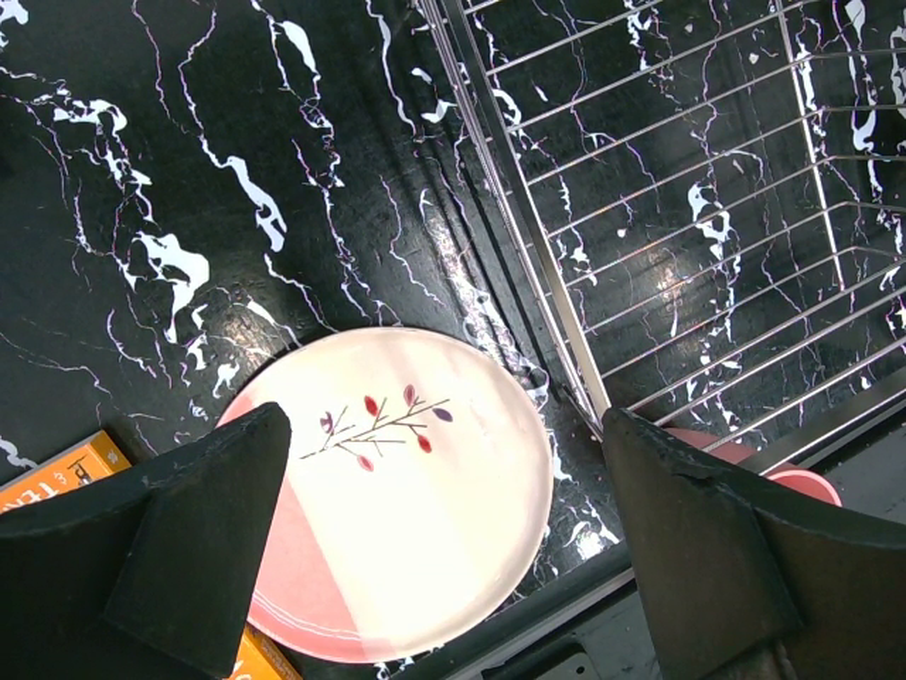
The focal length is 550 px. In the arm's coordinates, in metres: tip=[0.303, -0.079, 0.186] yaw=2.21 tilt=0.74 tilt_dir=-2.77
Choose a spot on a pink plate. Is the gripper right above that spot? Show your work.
Pink plate: at (411, 517)
Going straight down, the gripper lands at: (381, 333)
Gap right in the picture: about 0.017 m
Gap up in the picture: about -0.114 m
Picture right, in the arm's axes = (cos(yaw), sin(yaw)) = (cos(2.21), sin(2.21)) = (-0.597, 0.803)
Picture up, in the arm's axes = (-sin(yaw), cos(yaw)) = (-0.803, -0.597)
Move = gap right * picture right + gap up * picture up = 0.017 * (-0.597, 0.803) + (-0.114) * (-0.803, -0.597) = (0.081, 0.082) m
Goal = tip + move = (0.303, -0.079) + (0.081, 0.082) = (0.384, 0.003) m
Length of the move = sqrt(0.081^2 + 0.082^2) = 0.115 m
Lined up (within 0.02 m)? 0.115 >= 0.02, so no
